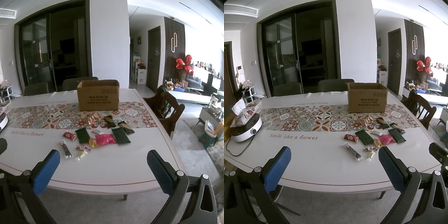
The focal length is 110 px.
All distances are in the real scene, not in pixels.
- Report the point-to-point distance between the point at 135,56 and the point at 108,44.
- 2.86m.
- Give the depth of the point at 63,31 relative to the camera.
- 1.31m.
- How far apart, point to point, are the open cardboard box at pixel 98,96 and the long dark bar at pixel 66,149?
- 0.33m.
- Which of the long dark bar at pixel 66,149 and the open cardboard box at pixel 98,96 is at the front, depth-wise?
- The long dark bar.
- Could you estimate how far the point at 102,45 is from the camera?
- 1.39m.
- Compare the depth of the point at 130,112 and the point at 108,44; which is closer to the camera?
- The point at 130,112.
- Relative to the camera, is the point at 78,48 nearer than the point at 135,56? Write 1 for yes and 0 for no.
- 1
- what depth is the point at 121,93 at
- 0.86m.
